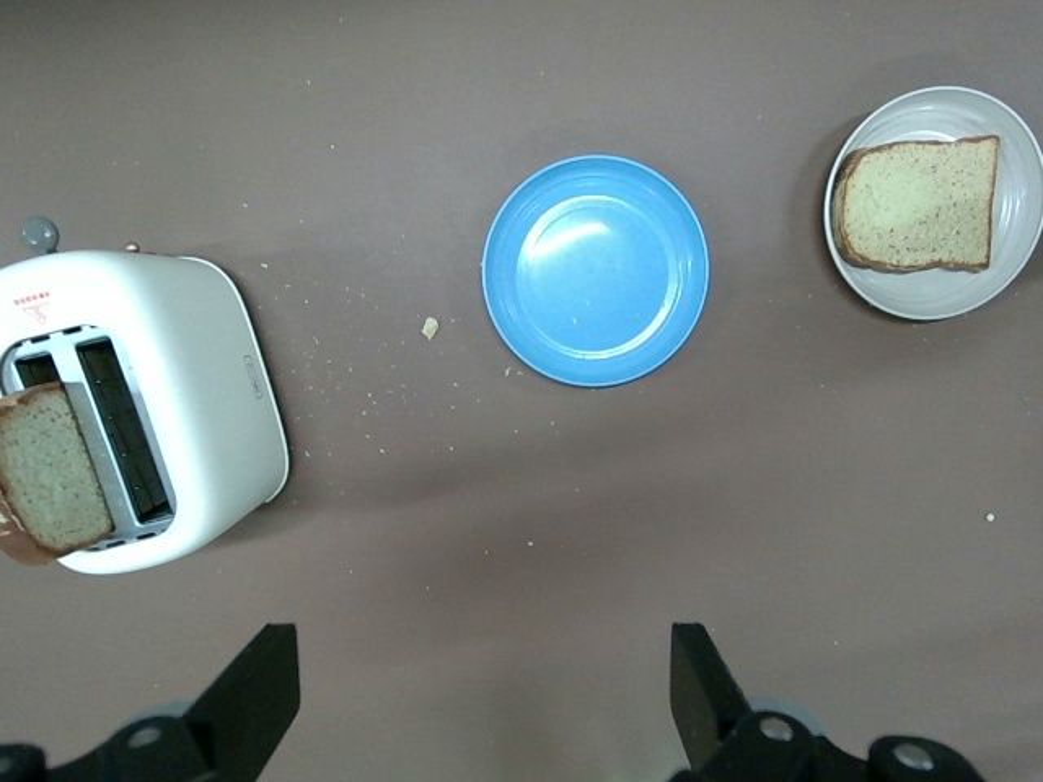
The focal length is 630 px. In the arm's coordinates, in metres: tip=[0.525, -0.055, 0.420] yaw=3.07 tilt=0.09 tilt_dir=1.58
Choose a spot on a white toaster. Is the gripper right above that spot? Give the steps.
White toaster: at (147, 338)
Spot straight below the gripper: (512, 384)
Offset right in the image ≈ -0.238 m
Offset up in the image ≈ 0.062 m
Image right, in the arm's axes = (cos(yaw), sin(yaw)) = (cos(3.07), sin(3.07)) = (-0.997, 0.072)
Image up, in the arm's axes = (-sin(yaw), cos(yaw)) = (-0.072, -0.997)
Move = offset right · image right + offset up · image up = -0.238 · (-0.997, 0.072) + 0.062 · (-0.072, -0.997) = (0.233, -0.079) m
Goal = tip + move = (0.525, -0.055) + (0.233, -0.079) = (0.758, -0.134) m
Length of the move = √(0.233² + (-0.079)²) = 0.246 m
Lined up (within 0.02 m)? 0.246 ≥ 0.02, so no
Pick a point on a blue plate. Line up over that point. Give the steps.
Blue plate: at (595, 264)
Spot straight below the gripper: (512, 384)
Offset right in the image ≈ 0.077 m
Offset up in the image ≈ 0.107 m
Image right, in the arm's axes = (cos(yaw), sin(yaw)) = (cos(3.07), sin(3.07)) = (-0.997, 0.072)
Image up, in the arm's axes = (-sin(yaw), cos(yaw)) = (-0.072, -0.997)
Move = offset right · image right + offset up · image up = 0.077 · (-0.997, 0.072) + 0.107 · (-0.072, -0.997) = (-0.084, -0.101) m
Goal = tip + move = (0.525, -0.055) + (-0.084, -0.101) = (0.441, -0.156) m
Length of the move = √((-0.084)² + (-0.101)²) = 0.131 m
Lined up before the move (within 0.02 m)? 0.131 ≥ 0.02, so no
